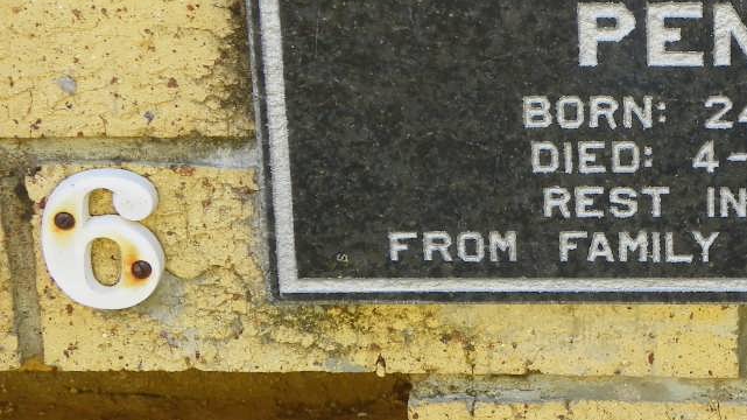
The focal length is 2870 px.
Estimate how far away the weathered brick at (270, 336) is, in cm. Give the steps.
Edge pixels: (38, 293), (739, 310)
Actual size ≈ 24.2 cm
Apparent size = √((739 - 38)² + (310 - 293)²) = 701 px
Depth = focal length × actual size / apparent size = 2870 × 24.2 / 701 = 99.1 cm
